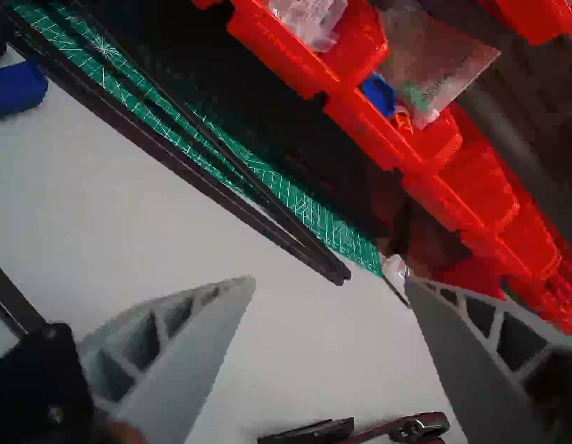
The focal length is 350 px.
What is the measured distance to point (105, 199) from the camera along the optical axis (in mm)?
206

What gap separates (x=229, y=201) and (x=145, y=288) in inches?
3.68

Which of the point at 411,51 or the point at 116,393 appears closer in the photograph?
the point at 116,393

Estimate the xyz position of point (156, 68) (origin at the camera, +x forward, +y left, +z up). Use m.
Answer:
(0.295, 0.117, 0.133)

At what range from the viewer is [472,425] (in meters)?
0.080

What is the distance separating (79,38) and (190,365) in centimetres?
28.3

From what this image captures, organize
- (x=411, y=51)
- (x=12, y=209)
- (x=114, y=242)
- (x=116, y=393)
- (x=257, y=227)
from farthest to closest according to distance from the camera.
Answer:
1. (x=411, y=51)
2. (x=257, y=227)
3. (x=114, y=242)
4. (x=12, y=209)
5. (x=116, y=393)

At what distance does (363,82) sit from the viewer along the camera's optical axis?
0.865 ft

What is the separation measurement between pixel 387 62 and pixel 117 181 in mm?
263

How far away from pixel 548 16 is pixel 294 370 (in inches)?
12.43

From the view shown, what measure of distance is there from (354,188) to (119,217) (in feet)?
0.978

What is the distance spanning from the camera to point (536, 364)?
0.067 m

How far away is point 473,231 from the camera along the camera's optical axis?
317 mm

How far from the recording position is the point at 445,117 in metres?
0.284

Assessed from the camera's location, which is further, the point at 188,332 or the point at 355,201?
the point at 355,201

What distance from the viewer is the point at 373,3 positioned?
35.2cm

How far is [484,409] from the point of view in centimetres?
7.5

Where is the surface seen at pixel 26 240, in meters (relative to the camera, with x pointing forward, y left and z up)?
(0.164, 0.128, -0.011)

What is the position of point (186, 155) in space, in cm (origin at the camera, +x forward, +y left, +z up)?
(25.9, 7.5, 4.9)

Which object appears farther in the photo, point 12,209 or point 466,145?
point 466,145

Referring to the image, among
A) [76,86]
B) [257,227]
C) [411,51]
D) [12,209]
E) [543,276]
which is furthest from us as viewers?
[543,276]

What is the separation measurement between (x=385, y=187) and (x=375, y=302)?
22.7cm

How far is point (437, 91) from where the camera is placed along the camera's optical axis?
0.928 feet
